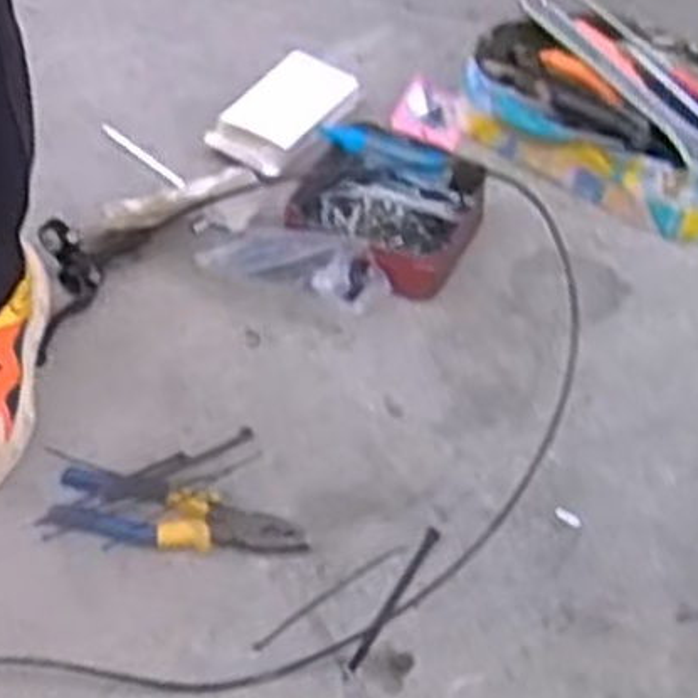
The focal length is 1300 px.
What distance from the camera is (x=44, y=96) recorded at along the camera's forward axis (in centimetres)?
128.8

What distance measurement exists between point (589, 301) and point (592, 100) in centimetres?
22.7

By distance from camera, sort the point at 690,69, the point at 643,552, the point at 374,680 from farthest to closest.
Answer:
the point at 690,69 → the point at 643,552 → the point at 374,680

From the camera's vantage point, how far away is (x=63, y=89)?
1.294 meters

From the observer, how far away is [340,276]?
1096 mm

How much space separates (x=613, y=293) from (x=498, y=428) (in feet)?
0.708

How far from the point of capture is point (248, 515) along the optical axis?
0.974 metres

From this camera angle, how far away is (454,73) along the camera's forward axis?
141.5 cm

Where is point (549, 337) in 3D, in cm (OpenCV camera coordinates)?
(17.0, -1.0, 114.4)

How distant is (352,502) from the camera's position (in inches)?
39.85

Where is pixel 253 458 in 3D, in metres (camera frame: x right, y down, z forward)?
(-0.076, 0.086, 1.029)

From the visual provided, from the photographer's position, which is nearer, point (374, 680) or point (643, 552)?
point (374, 680)

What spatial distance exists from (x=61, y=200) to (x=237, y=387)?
10.35 inches

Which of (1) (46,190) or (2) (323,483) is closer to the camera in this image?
(2) (323,483)

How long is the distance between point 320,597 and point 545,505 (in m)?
0.202

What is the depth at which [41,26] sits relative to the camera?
1.369m

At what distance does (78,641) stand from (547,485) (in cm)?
38.7

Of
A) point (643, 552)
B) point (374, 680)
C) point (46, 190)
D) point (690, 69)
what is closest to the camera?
point (374, 680)

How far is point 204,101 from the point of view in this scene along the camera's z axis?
51.53 inches

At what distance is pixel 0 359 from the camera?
3.228 feet

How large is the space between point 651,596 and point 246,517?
0.995ft

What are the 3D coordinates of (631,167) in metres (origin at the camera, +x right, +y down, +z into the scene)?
(0.260, -0.168, 1.241)

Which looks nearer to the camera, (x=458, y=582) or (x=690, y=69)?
(x=458, y=582)
